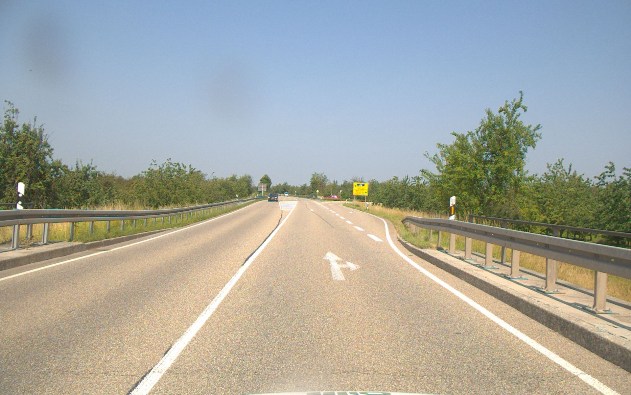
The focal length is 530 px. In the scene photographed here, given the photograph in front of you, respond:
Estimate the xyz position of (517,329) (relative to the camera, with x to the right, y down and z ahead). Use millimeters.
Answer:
(2304, 1500, 6215)

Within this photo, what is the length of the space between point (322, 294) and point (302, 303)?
2.45 ft

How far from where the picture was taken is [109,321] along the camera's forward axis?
6.17 m

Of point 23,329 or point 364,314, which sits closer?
point 23,329

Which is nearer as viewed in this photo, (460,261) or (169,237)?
(460,261)

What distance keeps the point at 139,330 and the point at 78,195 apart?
34590mm

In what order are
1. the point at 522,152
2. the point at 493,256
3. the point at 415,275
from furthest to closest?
1. the point at 522,152
2. the point at 493,256
3. the point at 415,275

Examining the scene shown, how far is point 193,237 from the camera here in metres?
17.7

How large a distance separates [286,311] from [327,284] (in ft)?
6.56

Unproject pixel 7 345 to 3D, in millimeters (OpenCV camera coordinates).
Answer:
(-3050, 1402, 5160)

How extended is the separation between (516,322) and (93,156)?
37.9 meters

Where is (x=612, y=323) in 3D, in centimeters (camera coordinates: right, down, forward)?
(316, 134, 575)

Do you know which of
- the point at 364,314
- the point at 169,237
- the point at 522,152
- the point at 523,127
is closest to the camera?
the point at 364,314

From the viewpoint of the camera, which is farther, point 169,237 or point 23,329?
point 169,237

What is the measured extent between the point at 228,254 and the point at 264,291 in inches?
193

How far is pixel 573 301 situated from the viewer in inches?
273

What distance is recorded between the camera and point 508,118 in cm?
2433

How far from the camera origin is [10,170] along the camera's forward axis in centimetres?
2798

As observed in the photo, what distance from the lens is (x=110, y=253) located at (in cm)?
1284

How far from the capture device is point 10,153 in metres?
28.0

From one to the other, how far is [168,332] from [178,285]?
2702 mm

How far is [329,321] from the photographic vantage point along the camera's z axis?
6395 mm

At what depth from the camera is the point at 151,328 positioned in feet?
19.4
